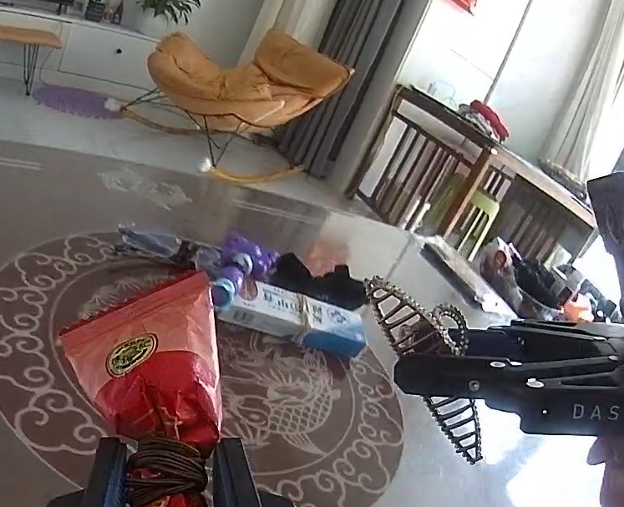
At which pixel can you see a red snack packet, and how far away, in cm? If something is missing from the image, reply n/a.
(169, 397), 12 centimeters

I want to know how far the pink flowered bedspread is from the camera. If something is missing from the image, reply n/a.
n/a

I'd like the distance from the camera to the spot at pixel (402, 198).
266 centimeters

